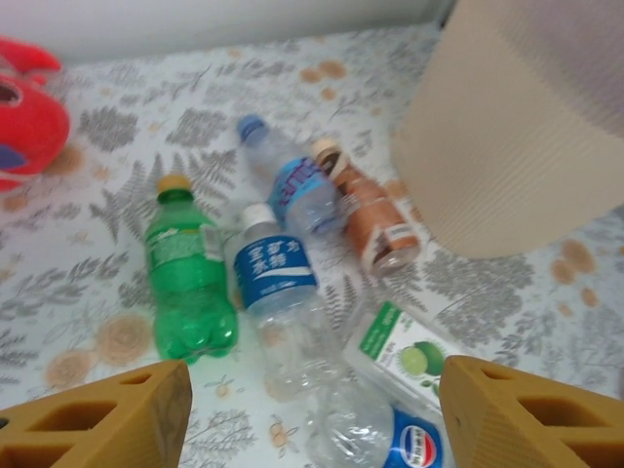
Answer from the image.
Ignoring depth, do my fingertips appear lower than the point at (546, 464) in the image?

no

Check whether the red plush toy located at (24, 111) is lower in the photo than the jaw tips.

no

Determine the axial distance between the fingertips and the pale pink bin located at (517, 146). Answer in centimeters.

23.3cm

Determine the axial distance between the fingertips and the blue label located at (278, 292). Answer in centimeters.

17.4cm

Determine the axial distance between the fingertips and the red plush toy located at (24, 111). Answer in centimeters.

23.9cm

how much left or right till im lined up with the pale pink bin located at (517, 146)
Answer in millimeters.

right: 160mm

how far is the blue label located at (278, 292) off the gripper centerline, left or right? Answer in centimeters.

left: 2.6cm

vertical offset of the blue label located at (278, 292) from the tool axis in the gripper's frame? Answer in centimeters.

down: 9.3cm

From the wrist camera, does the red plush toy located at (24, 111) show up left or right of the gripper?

left

